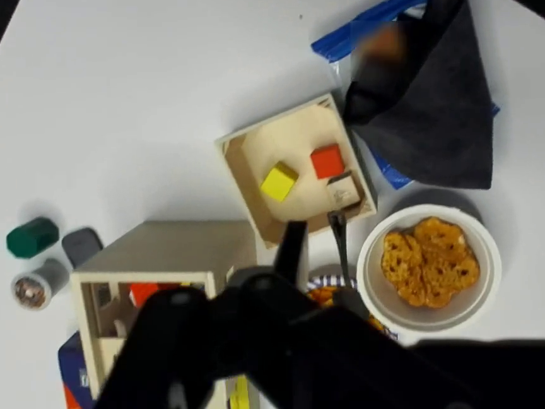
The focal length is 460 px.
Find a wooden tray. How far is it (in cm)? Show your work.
Location: (262, 146)
Edge pixels: (273, 116), (321, 229)
Size in the image = √((321 - 273)² + (229 - 116)²) = 123 px
Real size ≈ 14.0 cm
Depth = focal length · real size / size in the image = 460 · 14.0 / 123 = 52.4 cm
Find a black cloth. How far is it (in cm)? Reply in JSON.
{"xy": [445, 121], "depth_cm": 43.2}
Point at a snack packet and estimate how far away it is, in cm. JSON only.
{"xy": [372, 19], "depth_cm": 48.0}
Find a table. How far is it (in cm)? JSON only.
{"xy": [142, 82], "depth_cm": 52.9}
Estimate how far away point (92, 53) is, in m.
0.53
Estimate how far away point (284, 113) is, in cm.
48.5
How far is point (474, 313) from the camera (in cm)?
51.9
